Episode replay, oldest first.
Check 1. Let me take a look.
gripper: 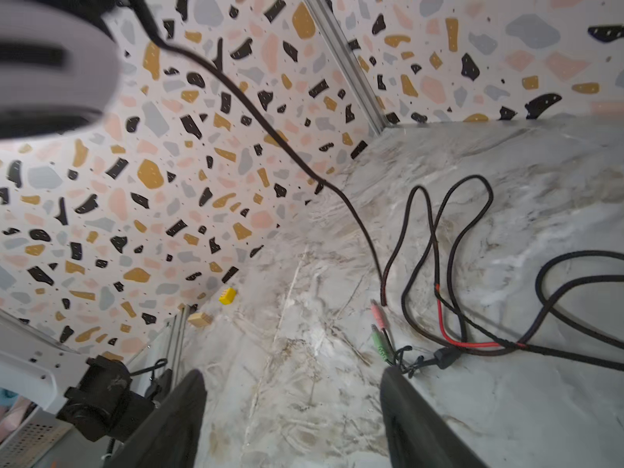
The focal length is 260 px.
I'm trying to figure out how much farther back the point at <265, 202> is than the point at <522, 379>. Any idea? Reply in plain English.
Estimated 50.6 centimeters.
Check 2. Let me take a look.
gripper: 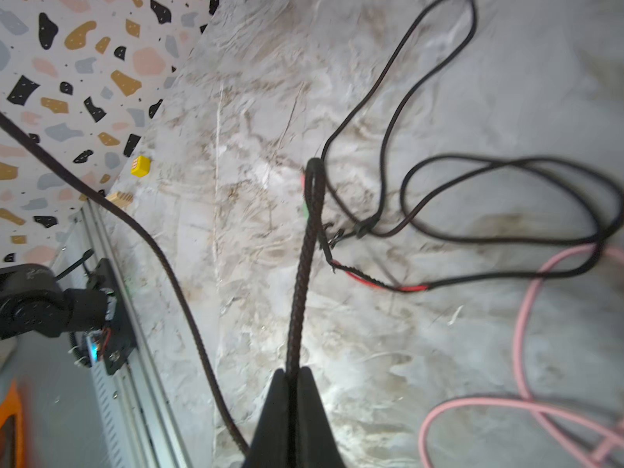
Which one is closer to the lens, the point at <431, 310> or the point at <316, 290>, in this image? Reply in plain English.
The point at <431, 310>, it seems.
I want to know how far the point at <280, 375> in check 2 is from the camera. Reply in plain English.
Looks like 8.7 centimeters.
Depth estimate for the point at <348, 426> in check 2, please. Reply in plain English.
Roughly 23.1 centimeters from the viewpoint.
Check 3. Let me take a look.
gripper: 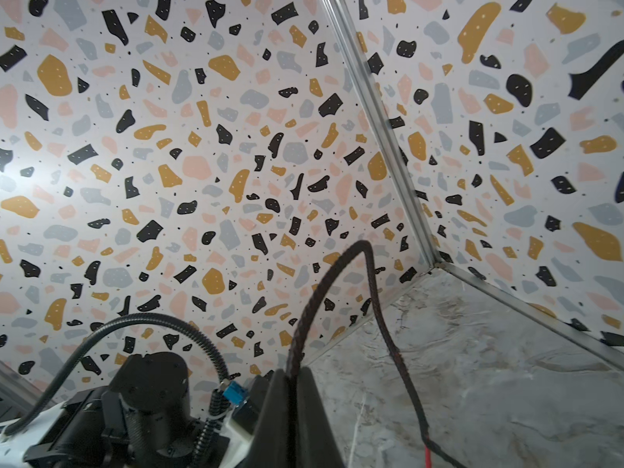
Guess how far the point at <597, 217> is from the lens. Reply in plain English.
37.5 centimeters or so.
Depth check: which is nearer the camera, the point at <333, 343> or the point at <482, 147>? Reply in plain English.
Closer: the point at <482, 147>
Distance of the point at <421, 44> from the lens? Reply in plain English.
Roughly 44.8 centimeters.
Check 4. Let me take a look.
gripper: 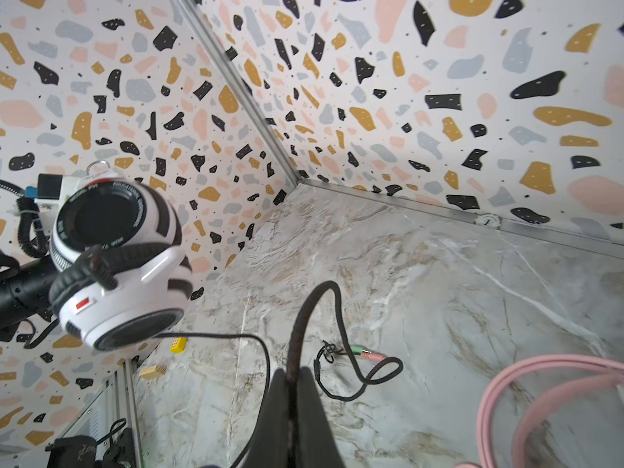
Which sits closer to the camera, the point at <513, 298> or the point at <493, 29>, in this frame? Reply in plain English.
The nearer one is the point at <493, 29>.
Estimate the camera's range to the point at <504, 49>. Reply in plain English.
Roughly 31.8 centimeters from the viewpoint.
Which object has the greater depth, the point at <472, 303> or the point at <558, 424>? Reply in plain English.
The point at <472, 303>, by depth.
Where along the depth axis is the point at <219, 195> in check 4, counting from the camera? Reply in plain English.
77.6 centimeters.
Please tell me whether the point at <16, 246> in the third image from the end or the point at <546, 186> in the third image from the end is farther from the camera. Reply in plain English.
The point at <16, 246> in the third image from the end is further away.
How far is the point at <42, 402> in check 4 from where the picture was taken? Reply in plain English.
62.1 centimeters from the camera.
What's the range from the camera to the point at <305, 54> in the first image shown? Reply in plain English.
Depth: 64.0 centimeters.
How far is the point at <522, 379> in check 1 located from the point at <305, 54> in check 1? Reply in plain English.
Best guess: 69.3 centimeters.
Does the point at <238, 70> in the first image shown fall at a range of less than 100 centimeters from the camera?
yep
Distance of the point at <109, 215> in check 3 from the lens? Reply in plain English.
Its depth is about 55.0 centimeters.
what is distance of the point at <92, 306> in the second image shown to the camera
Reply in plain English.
The point at <92, 306> in the second image shown sits about 38.6 centimeters away.
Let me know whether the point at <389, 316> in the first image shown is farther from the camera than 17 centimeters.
yep
